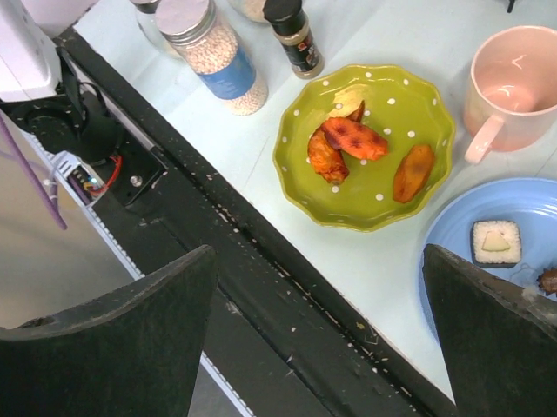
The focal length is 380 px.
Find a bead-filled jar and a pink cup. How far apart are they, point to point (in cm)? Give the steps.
Bead-filled jar: at (196, 29), depth ≈ 33.8 cm
Pink cup: at (528, 62), depth ≈ 35.1 cm
Gap in the image plane ≈ 31.1 cm
Depth gap = 35.1 − 33.8 = 1.3 cm
Straight-line distance = √(gap in the image plane² + depth gap²) = √(31.1² + 1.3²) = 31.1 cm
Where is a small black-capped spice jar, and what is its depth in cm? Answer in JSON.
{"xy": [278, 17], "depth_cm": 37.2}
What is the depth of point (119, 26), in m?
0.575
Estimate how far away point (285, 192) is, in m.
0.405
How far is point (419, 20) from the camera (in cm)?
45.1
